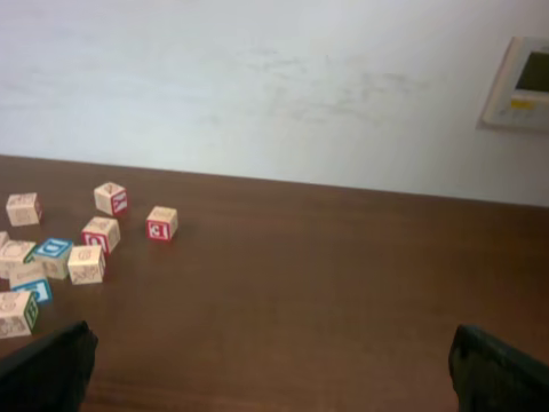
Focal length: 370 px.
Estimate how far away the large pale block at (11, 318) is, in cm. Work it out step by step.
Actual span ≈ 4.0 cm
Edge pixels: (11, 292), (11, 337)
Span in the image = 337 − 292 = 45 px
Depth = focal length × actual span ÷ span in the image = 370 × 4.0 ÷ 45 = 32.9 cm
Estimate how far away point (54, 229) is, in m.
0.472
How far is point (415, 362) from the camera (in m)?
0.360
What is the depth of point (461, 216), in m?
0.609
